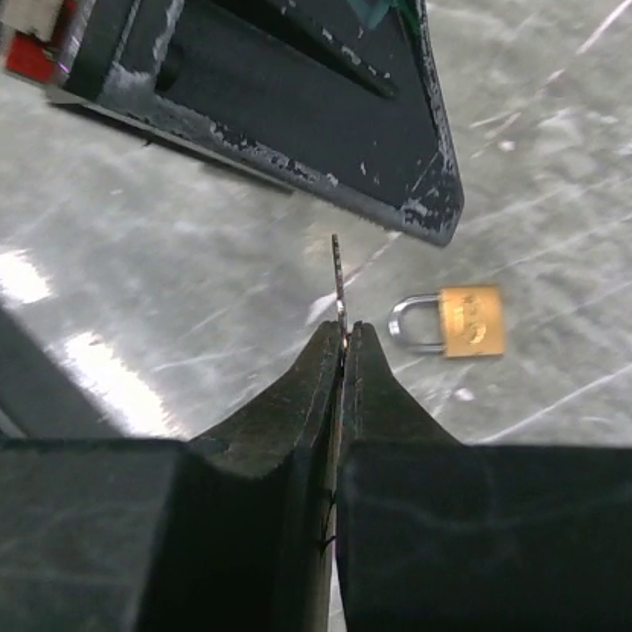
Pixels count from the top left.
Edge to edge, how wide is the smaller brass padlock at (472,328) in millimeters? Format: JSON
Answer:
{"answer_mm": 35}
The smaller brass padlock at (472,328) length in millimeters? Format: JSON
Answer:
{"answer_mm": 59}
